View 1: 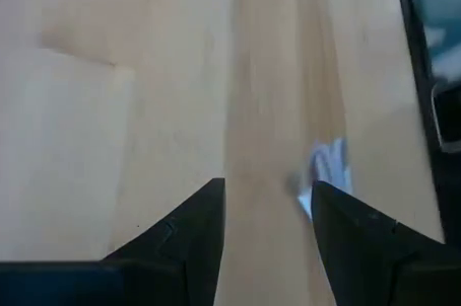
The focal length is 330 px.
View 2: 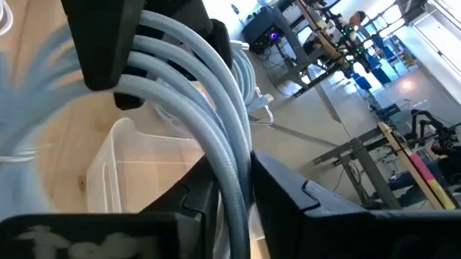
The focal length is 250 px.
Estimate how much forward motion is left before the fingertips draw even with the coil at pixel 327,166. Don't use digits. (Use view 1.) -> eight centimetres
